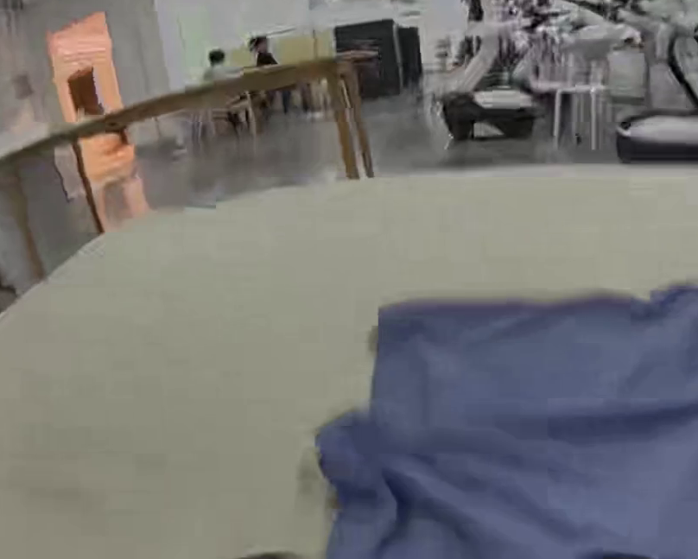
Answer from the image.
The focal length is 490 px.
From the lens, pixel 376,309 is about 48.4 cm away.
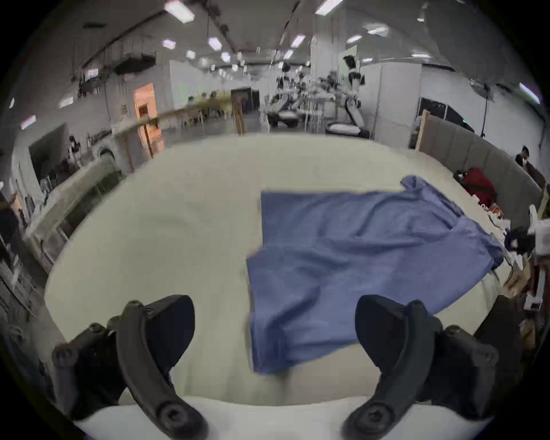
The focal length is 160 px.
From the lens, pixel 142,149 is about 183.5 cm away.
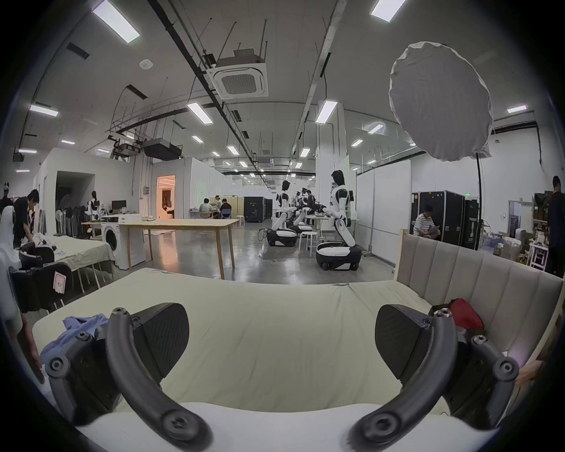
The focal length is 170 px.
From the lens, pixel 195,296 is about 81.2 cm away.
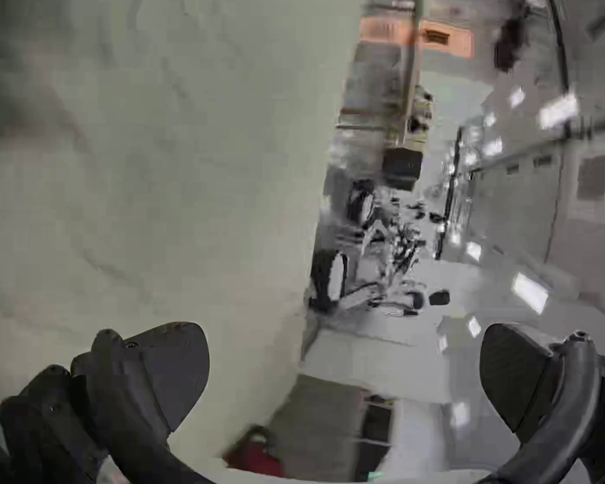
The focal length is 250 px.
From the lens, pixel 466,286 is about 504.1 cm away.
